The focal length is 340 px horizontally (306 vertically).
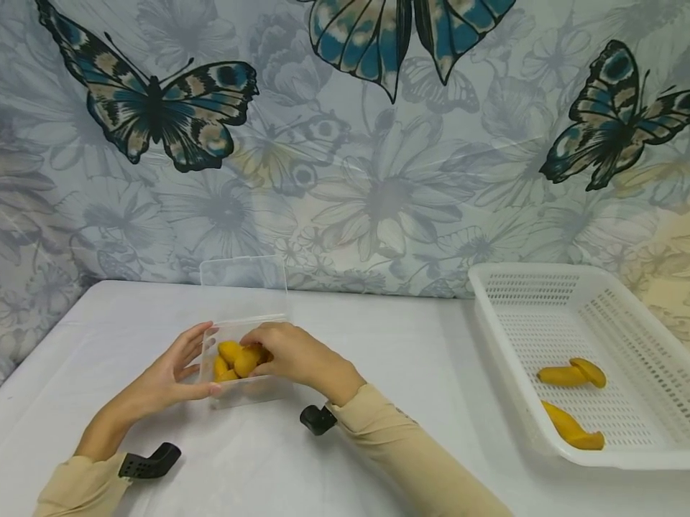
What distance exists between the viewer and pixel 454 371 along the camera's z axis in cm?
53.9

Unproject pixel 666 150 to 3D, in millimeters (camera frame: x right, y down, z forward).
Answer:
(470, -175, 490)

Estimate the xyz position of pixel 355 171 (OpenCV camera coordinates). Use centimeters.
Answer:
(1.4, -13.1, 45.2)

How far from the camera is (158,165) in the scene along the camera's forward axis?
0.47 m

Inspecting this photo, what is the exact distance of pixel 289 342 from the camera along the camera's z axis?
0.41 meters

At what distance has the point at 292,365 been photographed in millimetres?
398

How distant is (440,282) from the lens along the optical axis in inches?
23.90

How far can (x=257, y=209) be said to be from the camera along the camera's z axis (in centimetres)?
53.9

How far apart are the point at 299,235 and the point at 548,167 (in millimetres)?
381

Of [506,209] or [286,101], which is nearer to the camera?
[286,101]

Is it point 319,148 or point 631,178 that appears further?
point 631,178

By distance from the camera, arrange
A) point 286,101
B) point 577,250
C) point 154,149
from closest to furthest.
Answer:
point 286,101, point 154,149, point 577,250

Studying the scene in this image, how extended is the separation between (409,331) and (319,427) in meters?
0.27

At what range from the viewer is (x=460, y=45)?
1.166 ft

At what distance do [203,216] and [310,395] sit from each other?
1.172 feet

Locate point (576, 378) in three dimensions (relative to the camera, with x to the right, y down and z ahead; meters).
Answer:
(0.356, 0.205, 0.515)

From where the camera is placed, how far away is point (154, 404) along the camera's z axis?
1.299 feet

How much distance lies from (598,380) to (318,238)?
0.48 meters

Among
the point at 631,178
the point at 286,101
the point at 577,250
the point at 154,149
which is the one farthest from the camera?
the point at 577,250

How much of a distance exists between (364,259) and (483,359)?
0.27 meters

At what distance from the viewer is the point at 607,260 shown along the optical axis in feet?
2.06

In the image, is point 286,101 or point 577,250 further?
point 577,250

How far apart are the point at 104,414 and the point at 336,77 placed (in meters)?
0.49
